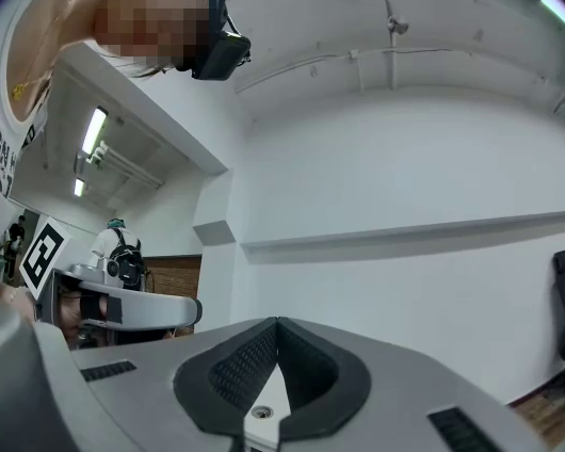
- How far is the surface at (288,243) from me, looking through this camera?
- ~1.30 m
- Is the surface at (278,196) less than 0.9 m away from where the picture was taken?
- nope
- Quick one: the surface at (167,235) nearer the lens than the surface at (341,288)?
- nope
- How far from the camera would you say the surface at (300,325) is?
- ~0.09 m
